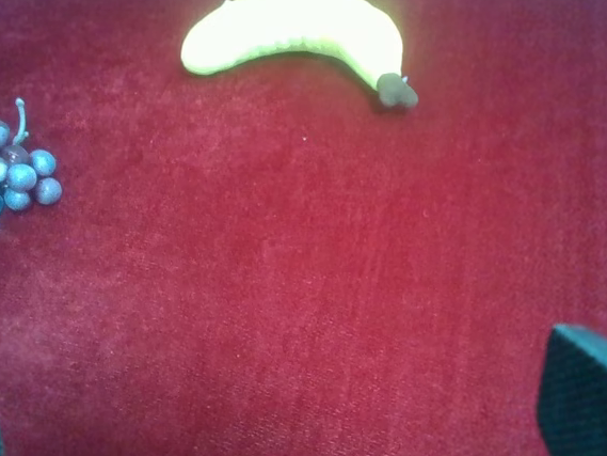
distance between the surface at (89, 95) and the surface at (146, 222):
13.7 cm
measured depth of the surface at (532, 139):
46.4 cm
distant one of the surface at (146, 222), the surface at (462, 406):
The surface at (146, 222)
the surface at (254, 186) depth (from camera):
45.6 cm
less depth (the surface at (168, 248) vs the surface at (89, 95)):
The surface at (168, 248)
